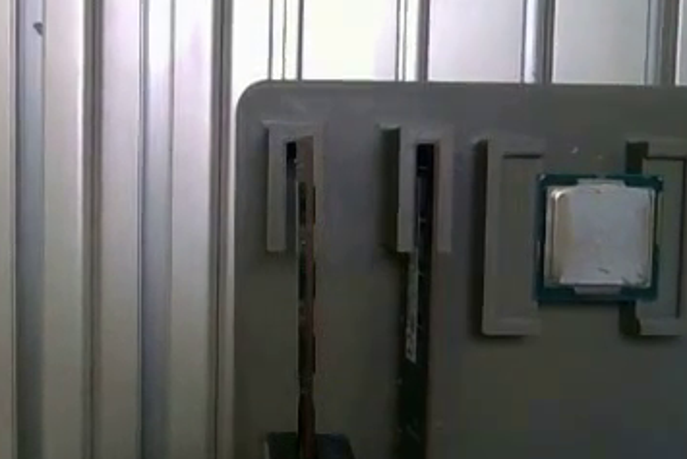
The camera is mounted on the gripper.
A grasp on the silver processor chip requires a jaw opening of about 1.3 inches.
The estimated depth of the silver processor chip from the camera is 8.7 inches.
